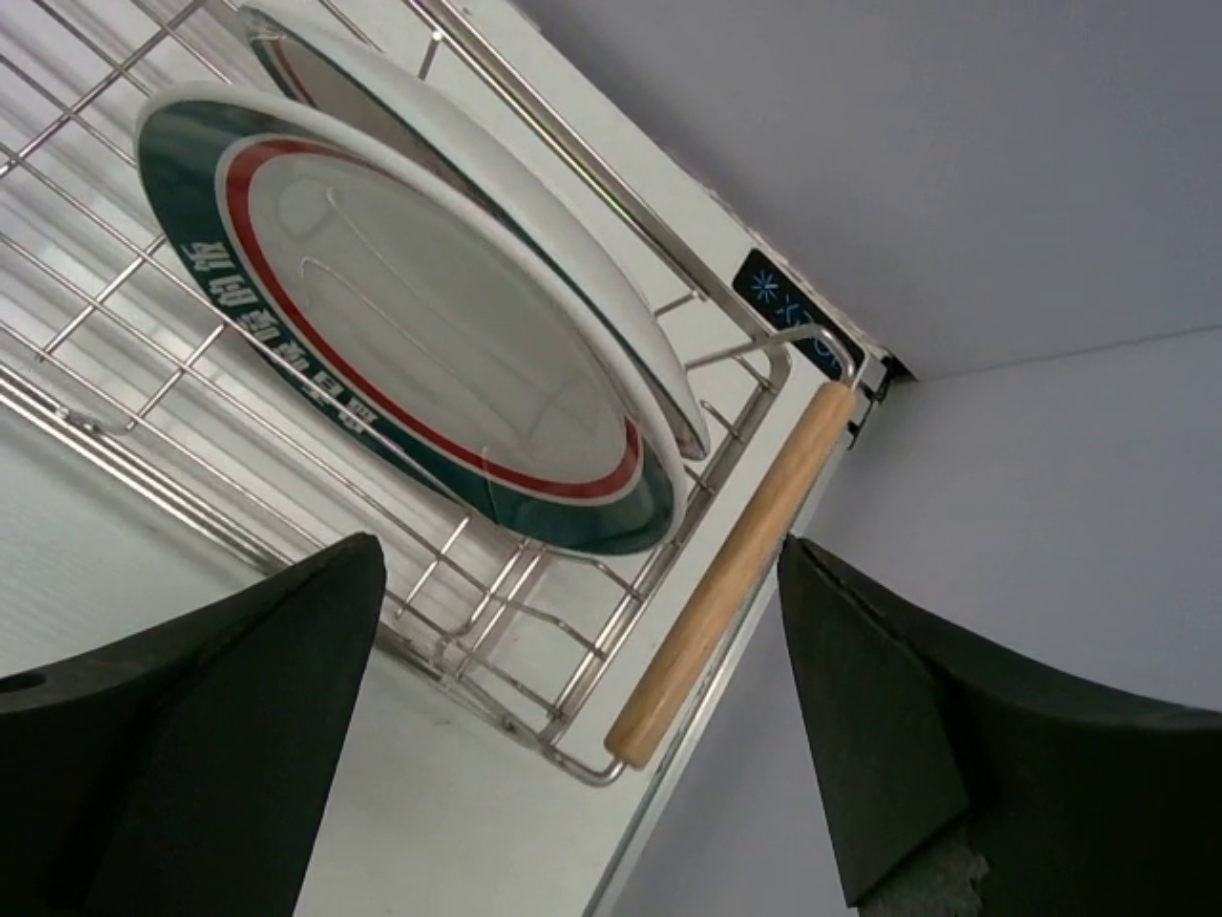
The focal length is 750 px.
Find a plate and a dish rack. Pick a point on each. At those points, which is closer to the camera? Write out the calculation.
Plate: pixel (367, 276), depth ≈ 24.9 cm
Dish rack: pixel (121, 362), depth ≈ 30.7 cm
Compare the depths: 24.9 < 30.7
Answer: plate
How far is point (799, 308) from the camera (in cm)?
47.7
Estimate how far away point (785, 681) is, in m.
0.445
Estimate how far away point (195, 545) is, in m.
0.329
